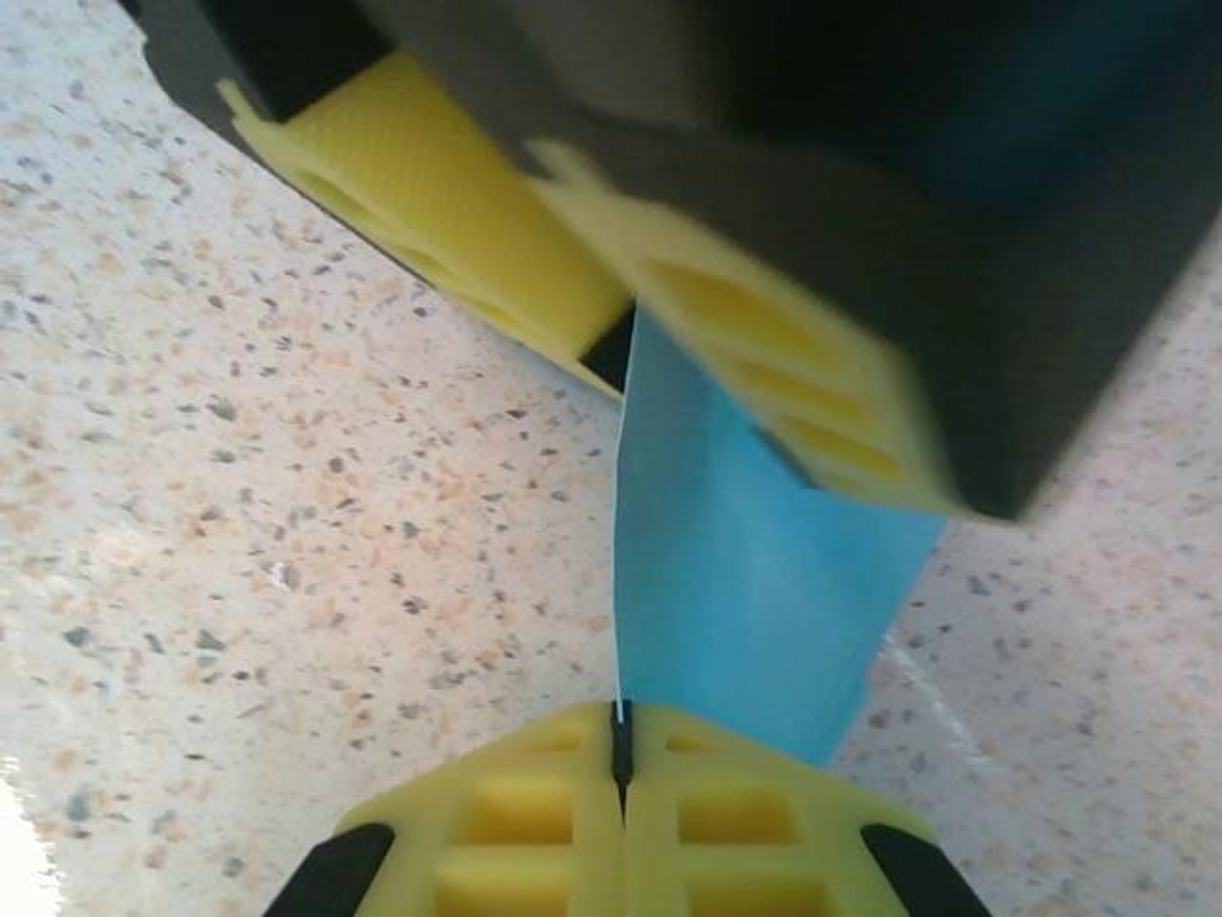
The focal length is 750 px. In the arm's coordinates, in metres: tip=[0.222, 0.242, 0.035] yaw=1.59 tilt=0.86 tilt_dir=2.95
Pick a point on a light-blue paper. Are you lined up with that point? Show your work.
Light-blue paper: pixel (760, 583)
Going straight down, the gripper lands at: (583, 747)
Offset right in the image ≈ 0.032 m
Offset up in the image ≈ 0.027 m
Image right, in the arm's axes = (cos(yaw), sin(yaw)) = (cos(1.59), sin(1.59)) = (-0.019, 1.000)
Image up, in the arm's axes = (-sin(yaw), cos(yaw)) = (-1.000, -0.019)
Move = offset right × image right + offset up × image up = 0.032 × (-0.019, 1.000) + 0.027 × (-1.000, -0.019) = (-0.028, 0.031) m
Target = tip + move = (0.222, 0.242) + (-0.028, 0.031) = (0.194, 0.273) m
Length of the move = √((-0.028)² + 0.031²) = 0.042 m
Lined up (within 0.02 m)? 0.042 ≥ 0.02, so no
